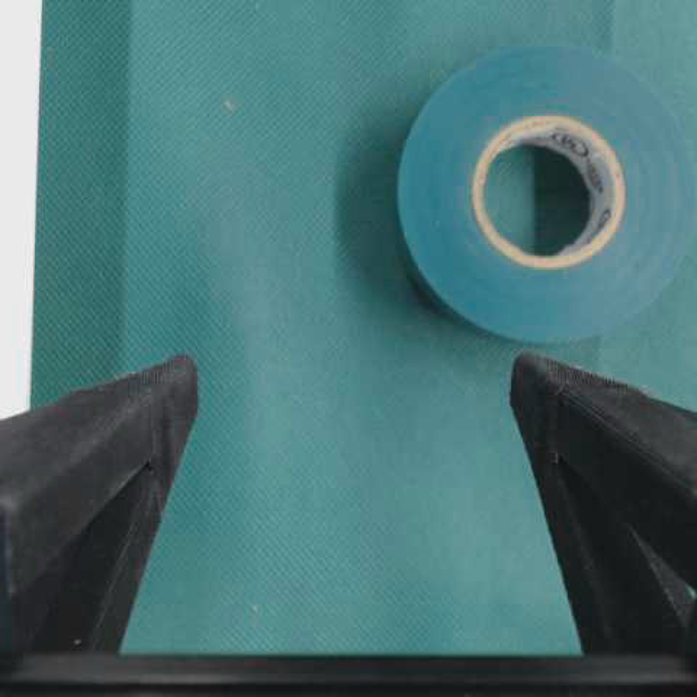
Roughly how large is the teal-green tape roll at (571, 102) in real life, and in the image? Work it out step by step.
True span ~ 7.1 cm
Edges: (398, 195), (694, 195)
Span in the image = 694 - 398 = 296 px
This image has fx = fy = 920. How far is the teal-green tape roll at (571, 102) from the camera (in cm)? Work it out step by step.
Distance = focal length * true span / span in the image = 920 * 7.1 / 296 = 22.1 cm
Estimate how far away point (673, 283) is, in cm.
23.6
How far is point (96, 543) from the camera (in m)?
0.135
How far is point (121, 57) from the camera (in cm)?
23.0
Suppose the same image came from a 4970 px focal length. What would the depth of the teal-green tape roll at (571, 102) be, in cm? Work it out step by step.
Distance = focal length * true span / span in the image = 4970 * 7.1 / 296 = 119.2 cm
